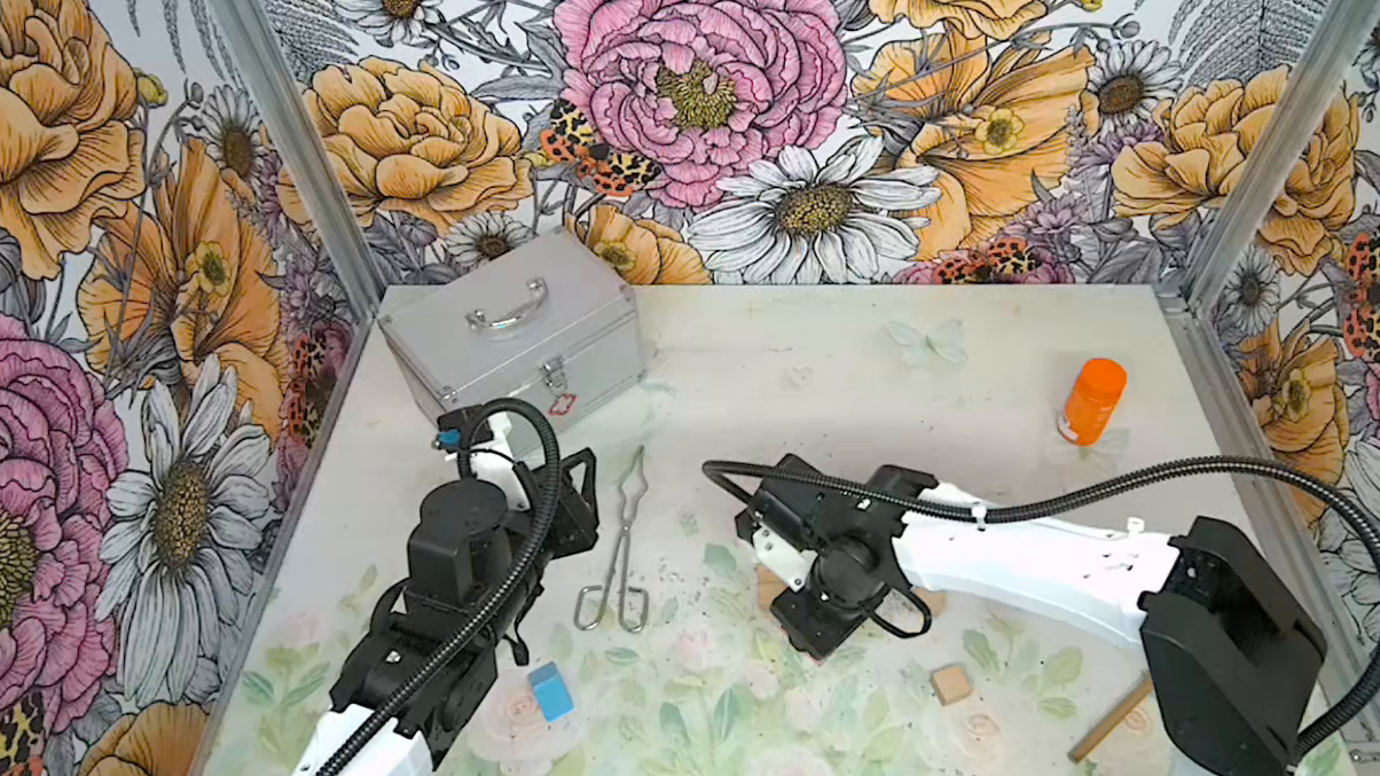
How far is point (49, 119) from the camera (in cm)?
69.2
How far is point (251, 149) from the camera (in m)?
0.98
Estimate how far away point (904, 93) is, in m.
1.03
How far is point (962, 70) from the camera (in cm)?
101.4
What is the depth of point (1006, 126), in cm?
107.3
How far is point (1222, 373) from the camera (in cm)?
121.8
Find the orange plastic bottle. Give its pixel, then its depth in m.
(1102, 383), 1.015 m
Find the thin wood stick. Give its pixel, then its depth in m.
(1113, 718), 0.859 m
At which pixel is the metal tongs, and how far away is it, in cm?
(633, 598), 93.2 cm
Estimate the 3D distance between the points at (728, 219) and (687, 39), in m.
0.26
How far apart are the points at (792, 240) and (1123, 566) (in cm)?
77.4
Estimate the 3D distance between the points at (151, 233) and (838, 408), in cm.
75.1
